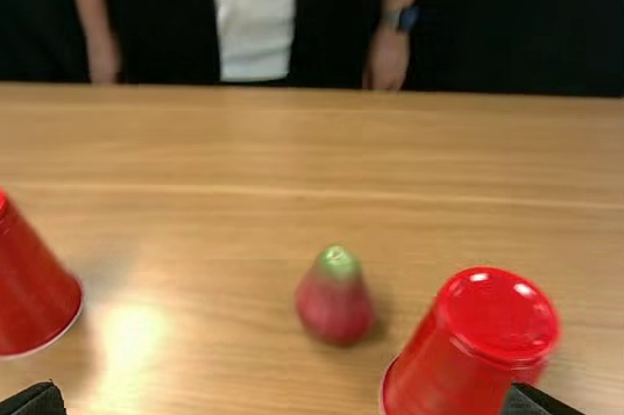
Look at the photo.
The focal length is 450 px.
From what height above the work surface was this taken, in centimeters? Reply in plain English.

The lens's height over the work surface is 31.2 cm.

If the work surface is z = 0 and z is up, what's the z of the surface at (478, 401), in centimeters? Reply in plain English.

Measured up from the work surface, the surface at (478, 401) is at 7.5 cm.

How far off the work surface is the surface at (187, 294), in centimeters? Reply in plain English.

Measured up from the work surface, the surface at (187, 294) is at 0.0 cm.

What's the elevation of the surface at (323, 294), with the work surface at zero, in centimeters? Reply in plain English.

The surface at (323, 294) is 5.6 cm above the work surface.

